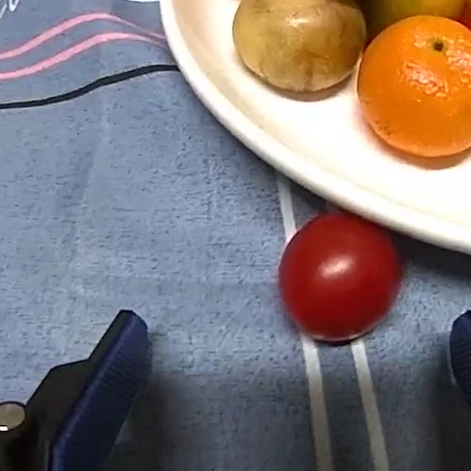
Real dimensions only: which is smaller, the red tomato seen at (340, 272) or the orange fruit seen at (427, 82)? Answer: The red tomato.
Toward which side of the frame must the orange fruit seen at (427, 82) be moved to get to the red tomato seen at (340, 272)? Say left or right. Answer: Left.
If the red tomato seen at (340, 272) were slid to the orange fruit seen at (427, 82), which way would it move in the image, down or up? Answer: Up.
